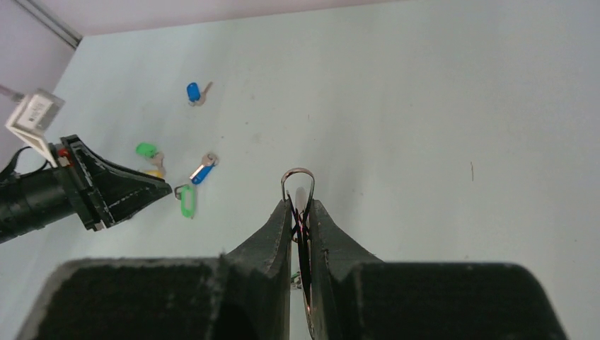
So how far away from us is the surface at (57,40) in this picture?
75.1 centimeters.
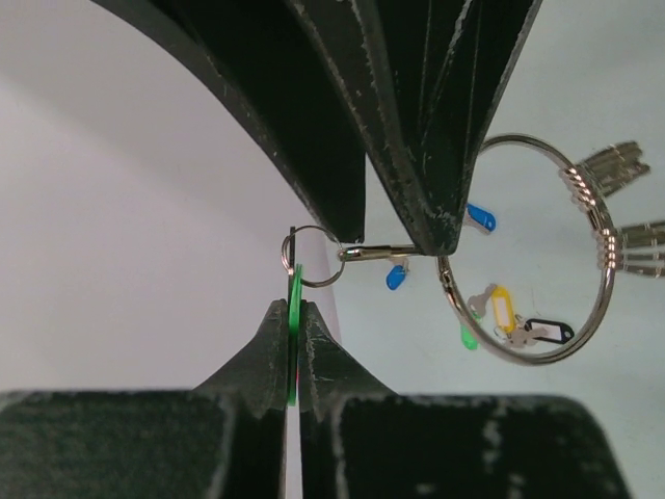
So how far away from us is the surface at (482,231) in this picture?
49.4 centimeters.
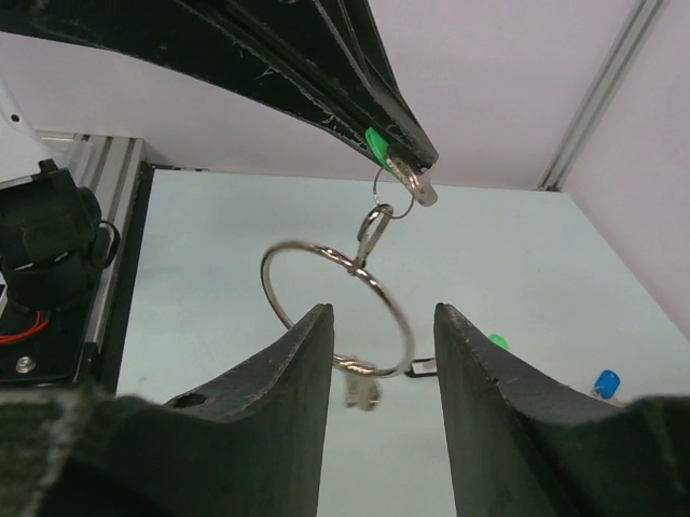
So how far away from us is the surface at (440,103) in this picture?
74.4 centimeters.
